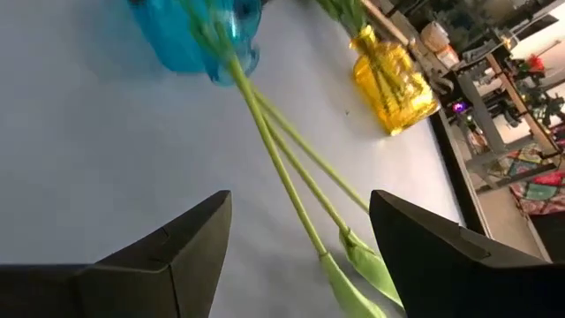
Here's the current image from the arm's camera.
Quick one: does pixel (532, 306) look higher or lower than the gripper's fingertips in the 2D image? lower
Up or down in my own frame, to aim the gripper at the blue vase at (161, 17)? up
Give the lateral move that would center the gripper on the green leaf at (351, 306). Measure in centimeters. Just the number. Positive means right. 2.8
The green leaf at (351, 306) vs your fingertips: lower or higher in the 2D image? lower
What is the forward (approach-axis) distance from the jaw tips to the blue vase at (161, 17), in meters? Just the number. 0.062
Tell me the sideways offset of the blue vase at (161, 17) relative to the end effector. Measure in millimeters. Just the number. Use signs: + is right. -70
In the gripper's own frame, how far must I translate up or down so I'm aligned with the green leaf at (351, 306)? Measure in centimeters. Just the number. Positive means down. 7.7
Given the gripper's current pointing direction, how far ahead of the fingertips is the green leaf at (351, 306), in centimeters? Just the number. 2.3
